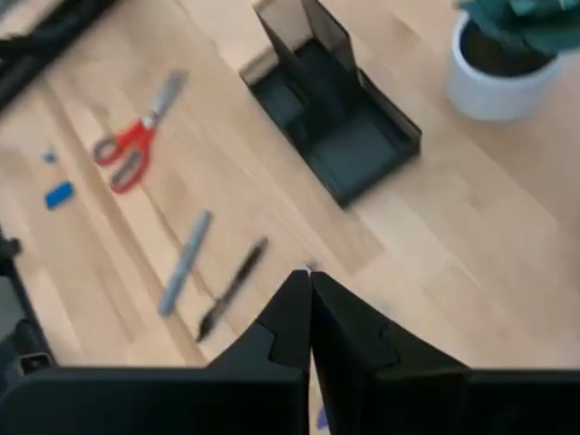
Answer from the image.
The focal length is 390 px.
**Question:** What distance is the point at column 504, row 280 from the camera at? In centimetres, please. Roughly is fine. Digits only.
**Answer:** 38

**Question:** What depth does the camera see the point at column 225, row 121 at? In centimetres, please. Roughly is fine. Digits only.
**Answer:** 50

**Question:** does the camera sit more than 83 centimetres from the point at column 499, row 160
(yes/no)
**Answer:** no

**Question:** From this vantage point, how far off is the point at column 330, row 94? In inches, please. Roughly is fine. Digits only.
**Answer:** 18

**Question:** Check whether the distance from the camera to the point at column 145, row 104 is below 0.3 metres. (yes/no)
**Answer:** no

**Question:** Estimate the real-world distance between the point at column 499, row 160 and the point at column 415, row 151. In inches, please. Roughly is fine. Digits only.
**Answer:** 3

